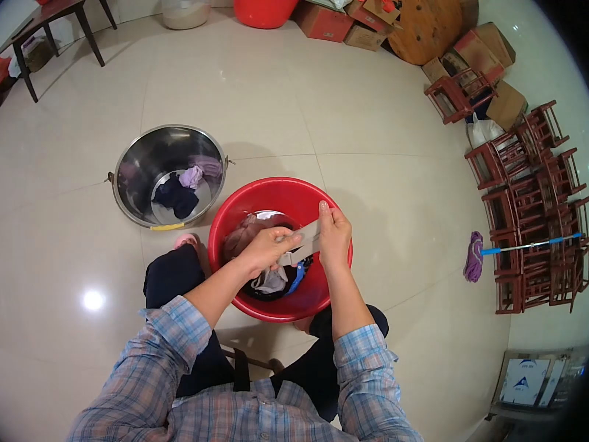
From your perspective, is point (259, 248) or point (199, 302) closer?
point (199, 302)

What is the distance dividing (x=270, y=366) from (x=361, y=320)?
0.546 m

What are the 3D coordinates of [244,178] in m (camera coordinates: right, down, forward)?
(-0.210, -0.181, 0.938)

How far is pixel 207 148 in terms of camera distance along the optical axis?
1.971ft

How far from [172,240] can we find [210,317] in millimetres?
544

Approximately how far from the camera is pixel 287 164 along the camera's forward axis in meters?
1.000

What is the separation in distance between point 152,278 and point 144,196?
1.668ft

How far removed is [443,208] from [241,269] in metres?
1.601

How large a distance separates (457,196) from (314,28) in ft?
5.686

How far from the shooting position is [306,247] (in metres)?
0.423

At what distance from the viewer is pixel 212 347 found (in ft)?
1.303

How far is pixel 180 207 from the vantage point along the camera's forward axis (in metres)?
0.774

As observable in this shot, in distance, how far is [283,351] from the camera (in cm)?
79.0

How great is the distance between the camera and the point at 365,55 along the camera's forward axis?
158.0cm

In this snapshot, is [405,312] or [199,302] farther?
[405,312]

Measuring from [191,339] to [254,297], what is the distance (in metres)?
0.369

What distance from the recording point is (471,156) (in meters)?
1.680

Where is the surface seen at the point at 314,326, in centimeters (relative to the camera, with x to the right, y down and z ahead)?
(7.9, 37.7, 75.3)

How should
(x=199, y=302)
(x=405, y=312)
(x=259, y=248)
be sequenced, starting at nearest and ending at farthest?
(x=199, y=302) < (x=259, y=248) < (x=405, y=312)

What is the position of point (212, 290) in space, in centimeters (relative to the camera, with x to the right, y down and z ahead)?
(-12.9, 11.2, 33.6)

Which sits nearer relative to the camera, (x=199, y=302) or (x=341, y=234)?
(x=199, y=302)

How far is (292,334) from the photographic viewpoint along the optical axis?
31.61 inches

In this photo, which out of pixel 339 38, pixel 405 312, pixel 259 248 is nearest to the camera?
pixel 259 248
